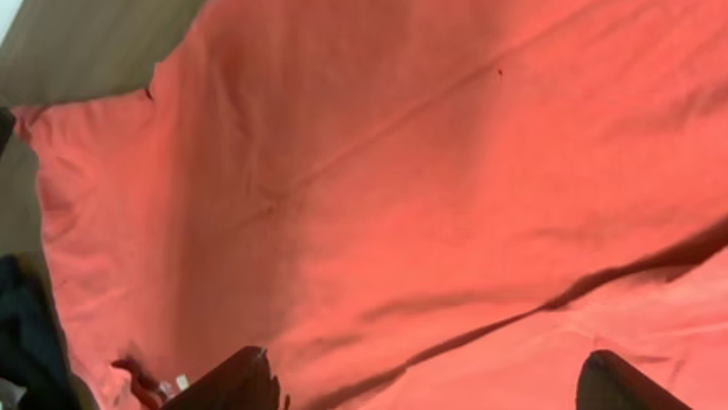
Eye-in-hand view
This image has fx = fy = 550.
### What's the distance between pixel (302, 316) and pixel (258, 130) in inches?
4.7 inches.

### Which is the closer of the two, pixel (42, 58) or pixel (501, 370)?
Pixel (501, 370).

### Find out if pixel (258, 130) is farther than 6 inches from the camera
Return a boolean.
True

### So how far is pixel (413, 75) from pixel (501, 370) in inches?
6.0 inches.

